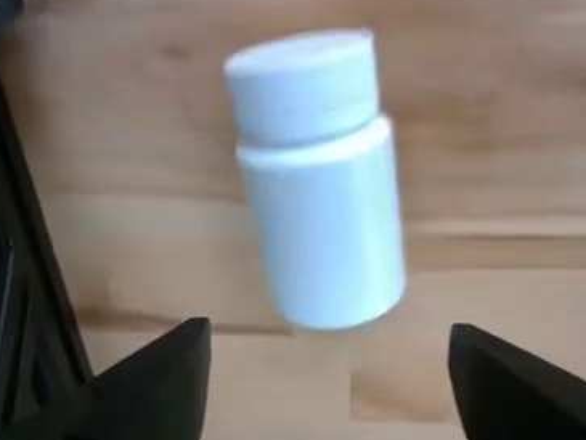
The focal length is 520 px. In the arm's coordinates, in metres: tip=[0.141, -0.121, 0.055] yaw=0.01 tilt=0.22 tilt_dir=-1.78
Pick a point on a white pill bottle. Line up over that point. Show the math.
White pill bottle: pixel (313, 126)
Going straight down, the gripper lands at: (332, 273)
Error right in the image ≈ -0.006 m
Error up in the image ≈ 0.037 m
Image right, in the arm's axes = (cos(yaw), sin(yaw)) = (cos(0.01), sin(0.01)) = (1.000, 0.010)
Image up, in the arm's axes = (-sin(yaw), cos(yaw)) = (-0.010, 1.000)
Move = error right · image right + error up · image up = -0.006 · (1.000, 0.010) + 0.037 · (-0.010, 1.000) = (-0.006, 0.037) m
Goal = tip + move = (0.141, -0.121) + (-0.006, 0.037) = (0.135, -0.084) m
Distance to move = √((-0.006)² + 0.037²) = 0.037 m
Lined up already (within 0.02 m)? 0.037 ≥ 0.02, so no
